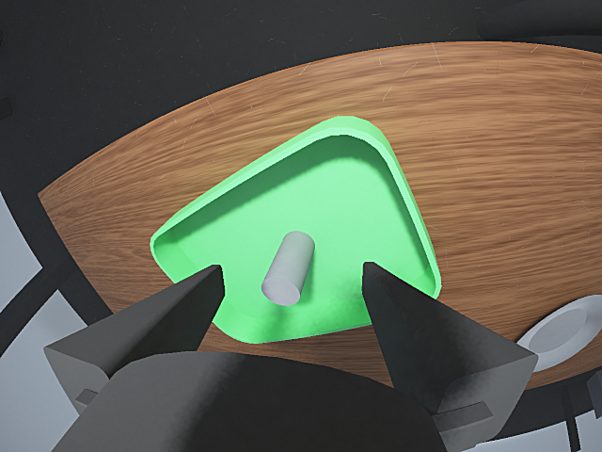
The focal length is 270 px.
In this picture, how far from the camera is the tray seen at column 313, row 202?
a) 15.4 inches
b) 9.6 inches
b)
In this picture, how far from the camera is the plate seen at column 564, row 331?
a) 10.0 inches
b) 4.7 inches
a)
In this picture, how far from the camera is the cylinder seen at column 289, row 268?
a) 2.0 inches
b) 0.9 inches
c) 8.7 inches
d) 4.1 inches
c)
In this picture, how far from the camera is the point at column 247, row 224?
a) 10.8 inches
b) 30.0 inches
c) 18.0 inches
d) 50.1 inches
a)
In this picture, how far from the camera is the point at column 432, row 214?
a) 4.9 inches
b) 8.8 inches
b)
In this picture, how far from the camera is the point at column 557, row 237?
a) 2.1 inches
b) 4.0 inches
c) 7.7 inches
c)
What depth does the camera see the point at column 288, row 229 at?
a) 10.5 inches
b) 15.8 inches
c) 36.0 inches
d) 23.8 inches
a)
